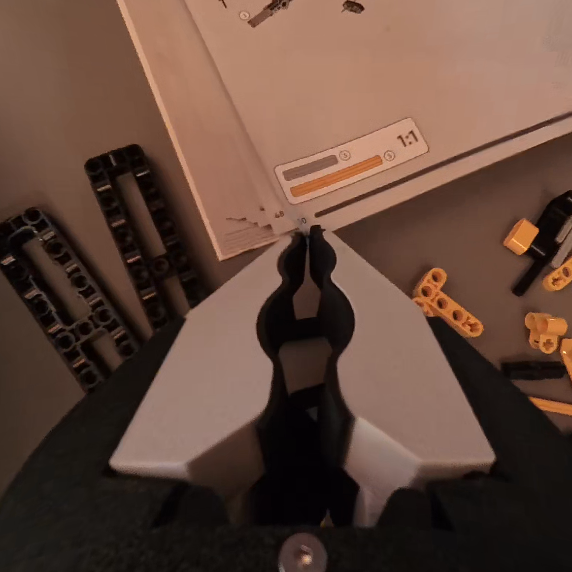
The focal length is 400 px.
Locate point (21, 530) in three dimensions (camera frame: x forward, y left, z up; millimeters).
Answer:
(59, 37, -35)

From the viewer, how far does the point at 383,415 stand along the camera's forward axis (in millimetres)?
72

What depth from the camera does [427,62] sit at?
176 millimetres

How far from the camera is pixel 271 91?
0.581ft

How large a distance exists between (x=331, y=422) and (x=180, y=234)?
0.108m

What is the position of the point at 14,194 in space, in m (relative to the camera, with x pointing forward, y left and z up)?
(0.167, 0.108, 0.037)

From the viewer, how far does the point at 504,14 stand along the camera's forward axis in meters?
0.179

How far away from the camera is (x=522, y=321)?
0.167 metres

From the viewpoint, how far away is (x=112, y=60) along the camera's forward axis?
180 millimetres

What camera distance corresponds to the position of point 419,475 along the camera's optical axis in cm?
6.3

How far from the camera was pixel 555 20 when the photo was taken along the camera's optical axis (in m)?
0.178

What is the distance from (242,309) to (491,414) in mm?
59

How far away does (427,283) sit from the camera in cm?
16.1

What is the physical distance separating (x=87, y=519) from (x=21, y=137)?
0.168 meters

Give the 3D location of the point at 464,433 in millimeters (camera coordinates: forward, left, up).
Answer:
(68, -32, -26)
